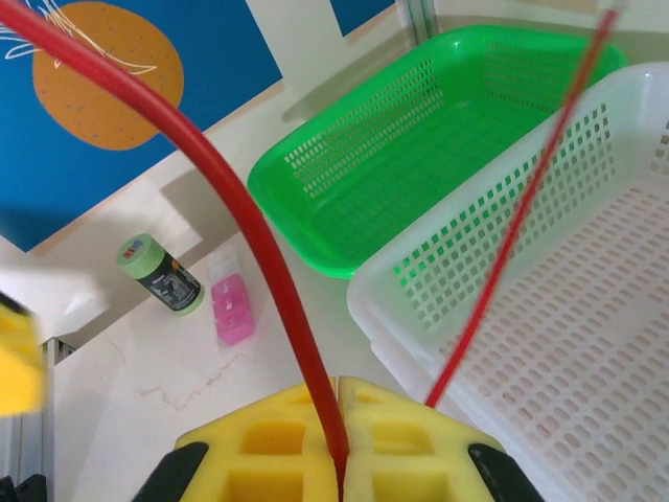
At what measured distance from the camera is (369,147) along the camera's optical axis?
56.7cm

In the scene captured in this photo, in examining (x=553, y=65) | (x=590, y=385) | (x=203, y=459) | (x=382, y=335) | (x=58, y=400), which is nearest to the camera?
(x=203, y=459)

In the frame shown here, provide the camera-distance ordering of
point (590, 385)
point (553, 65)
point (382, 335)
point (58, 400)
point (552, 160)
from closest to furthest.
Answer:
point (382, 335)
point (590, 385)
point (552, 160)
point (553, 65)
point (58, 400)

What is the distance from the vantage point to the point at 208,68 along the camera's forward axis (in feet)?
1.725

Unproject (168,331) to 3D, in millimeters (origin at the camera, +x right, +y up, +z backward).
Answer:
(-208, -101, -519)

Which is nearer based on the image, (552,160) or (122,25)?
(552,160)

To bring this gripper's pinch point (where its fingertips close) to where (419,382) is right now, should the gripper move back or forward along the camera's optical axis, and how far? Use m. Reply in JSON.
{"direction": "forward", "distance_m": 0.156}

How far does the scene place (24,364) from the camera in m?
0.142

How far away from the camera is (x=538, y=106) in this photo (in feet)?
1.631

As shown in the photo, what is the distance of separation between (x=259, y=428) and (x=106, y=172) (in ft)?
1.798

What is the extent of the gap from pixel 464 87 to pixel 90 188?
52.0cm

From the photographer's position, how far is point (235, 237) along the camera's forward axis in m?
0.590

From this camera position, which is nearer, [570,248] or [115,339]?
[570,248]

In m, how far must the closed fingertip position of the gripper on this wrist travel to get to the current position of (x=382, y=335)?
0.191

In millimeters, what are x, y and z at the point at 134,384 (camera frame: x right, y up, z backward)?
(-235, -158, -483)

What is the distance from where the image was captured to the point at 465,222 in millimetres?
343

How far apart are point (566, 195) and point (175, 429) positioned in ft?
1.475

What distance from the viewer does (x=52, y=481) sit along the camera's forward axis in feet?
1.431

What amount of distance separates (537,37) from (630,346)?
349mm

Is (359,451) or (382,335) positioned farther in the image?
(382,335)

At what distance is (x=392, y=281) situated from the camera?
0.329m

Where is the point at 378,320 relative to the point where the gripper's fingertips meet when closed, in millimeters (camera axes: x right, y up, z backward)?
(32, -16, -200)

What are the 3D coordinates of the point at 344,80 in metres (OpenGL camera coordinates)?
(0.018, 0.263, -0.629)

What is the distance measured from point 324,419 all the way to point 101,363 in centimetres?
56.4

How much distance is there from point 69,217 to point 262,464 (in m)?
0.580

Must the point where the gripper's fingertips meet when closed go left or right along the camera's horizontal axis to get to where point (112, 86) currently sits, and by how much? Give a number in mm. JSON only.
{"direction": "left", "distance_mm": 28}

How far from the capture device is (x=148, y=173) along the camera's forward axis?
1.814ft
